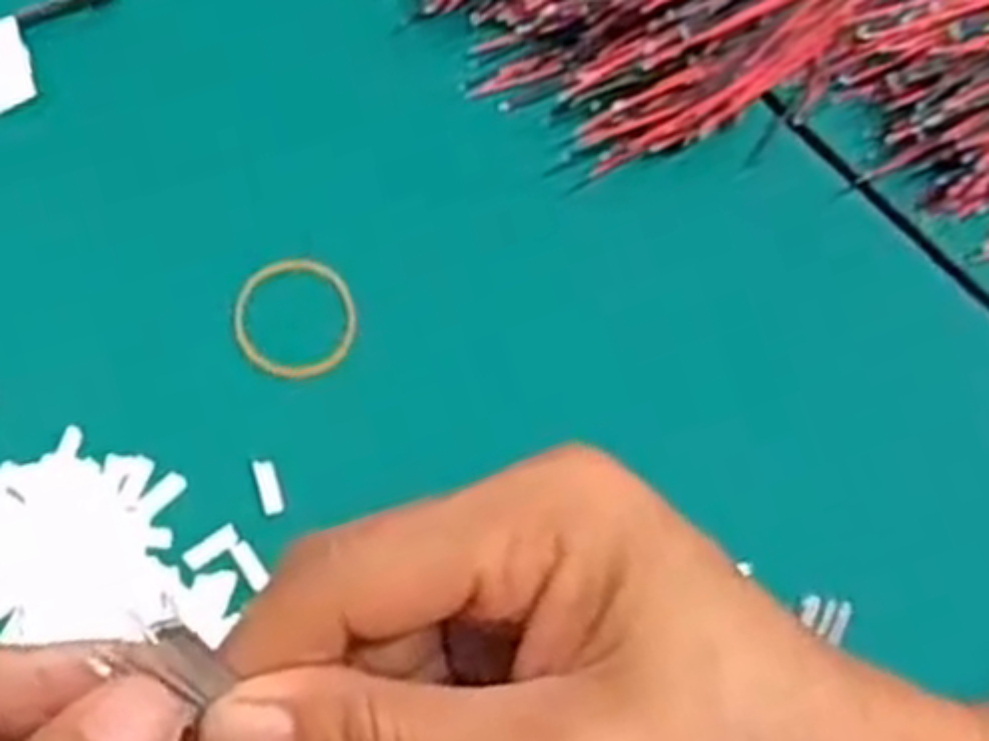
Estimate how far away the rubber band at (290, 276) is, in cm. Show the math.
Edge pixels: (229, 319), (360, 319)
Real size ≈ 3.5 cm
Size in pixels = 360 − 229 = 131 px
Focal length ≈ 1490 px
Depth = focal length × real size ÷ size in pixels = 1490 × 3.5 ÷ 131 = 39.8 cm
